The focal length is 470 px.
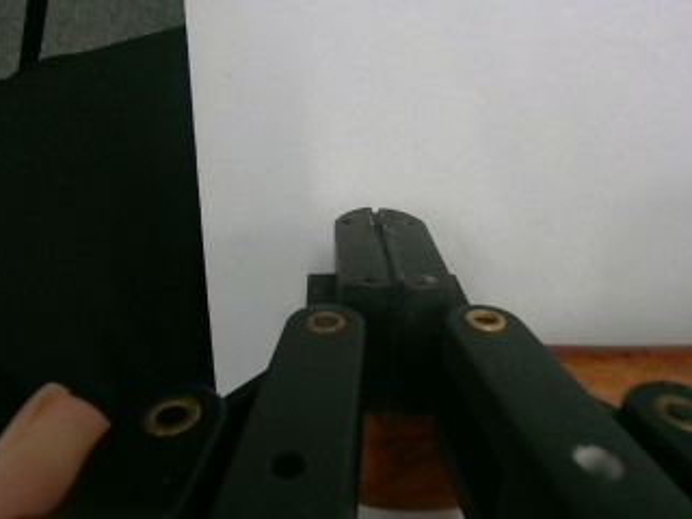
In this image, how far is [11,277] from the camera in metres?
0.218

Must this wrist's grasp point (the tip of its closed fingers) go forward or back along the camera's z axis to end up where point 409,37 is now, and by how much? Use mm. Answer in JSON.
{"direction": "forward", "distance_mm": 23}

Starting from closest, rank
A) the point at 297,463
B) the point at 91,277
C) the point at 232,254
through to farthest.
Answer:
the point at 297,463
the point at 232,254
the point at 91,277

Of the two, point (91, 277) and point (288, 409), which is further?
point (91, 277)

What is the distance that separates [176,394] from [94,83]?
9.23 inches

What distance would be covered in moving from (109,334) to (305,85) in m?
0.154

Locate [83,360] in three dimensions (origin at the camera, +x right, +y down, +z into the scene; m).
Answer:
(-0.121, 0.046, 0.213)

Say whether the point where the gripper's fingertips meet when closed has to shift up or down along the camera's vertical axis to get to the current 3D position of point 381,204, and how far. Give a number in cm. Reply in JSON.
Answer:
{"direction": "up", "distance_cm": 2.3}

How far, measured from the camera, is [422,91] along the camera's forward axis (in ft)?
0.434

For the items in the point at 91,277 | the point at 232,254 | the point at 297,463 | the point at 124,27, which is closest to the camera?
the point at 297,463

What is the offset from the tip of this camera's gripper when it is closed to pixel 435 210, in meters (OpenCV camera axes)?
(0.016, -0.022, 0.014)

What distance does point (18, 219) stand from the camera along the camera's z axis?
8.77 inches

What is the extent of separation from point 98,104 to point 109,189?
0.151ft

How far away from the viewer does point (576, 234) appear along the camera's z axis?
12.5cm

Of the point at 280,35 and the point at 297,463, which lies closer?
the point at 297,463

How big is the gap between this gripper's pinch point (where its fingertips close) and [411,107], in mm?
55

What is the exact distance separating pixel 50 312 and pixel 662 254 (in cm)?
24.1

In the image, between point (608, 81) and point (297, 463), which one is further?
point (608, 81)

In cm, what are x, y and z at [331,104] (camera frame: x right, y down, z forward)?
(-0.4, -4.3, 13.1)

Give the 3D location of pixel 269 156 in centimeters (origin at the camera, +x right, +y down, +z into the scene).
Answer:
(-2.1, -2.8, 12.6)

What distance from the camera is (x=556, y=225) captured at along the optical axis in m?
0.125

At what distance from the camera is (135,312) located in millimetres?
218

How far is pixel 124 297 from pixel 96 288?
14 mm

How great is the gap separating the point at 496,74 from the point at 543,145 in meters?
0.025

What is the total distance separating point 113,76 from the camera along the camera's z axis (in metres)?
0.241

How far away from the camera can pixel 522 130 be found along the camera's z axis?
13.0 cm

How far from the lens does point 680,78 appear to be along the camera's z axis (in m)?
0.132
